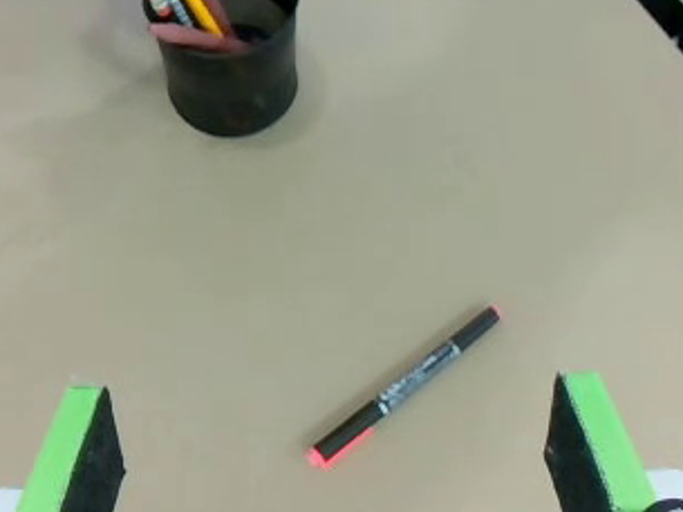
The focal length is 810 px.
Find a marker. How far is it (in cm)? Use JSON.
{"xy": [357, 428], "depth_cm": 42.0}
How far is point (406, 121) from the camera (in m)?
0.50
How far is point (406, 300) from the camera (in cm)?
45.7
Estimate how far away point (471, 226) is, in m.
0.47
